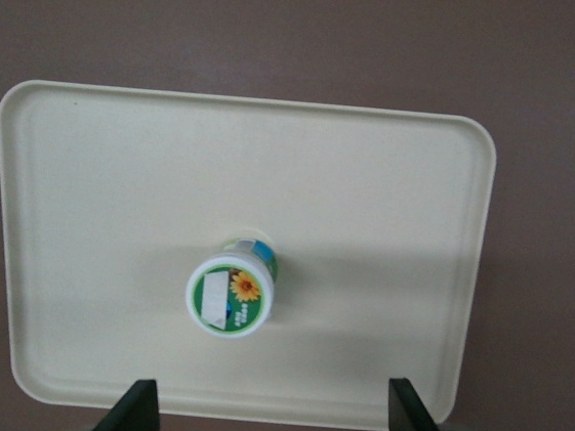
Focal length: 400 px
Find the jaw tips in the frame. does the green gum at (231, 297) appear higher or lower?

higher

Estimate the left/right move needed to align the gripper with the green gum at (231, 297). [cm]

left by 3.4

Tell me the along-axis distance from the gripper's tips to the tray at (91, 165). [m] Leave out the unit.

0.172

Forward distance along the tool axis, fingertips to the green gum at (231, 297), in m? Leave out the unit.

0.094

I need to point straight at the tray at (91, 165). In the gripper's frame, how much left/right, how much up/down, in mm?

left by 158, up by 97

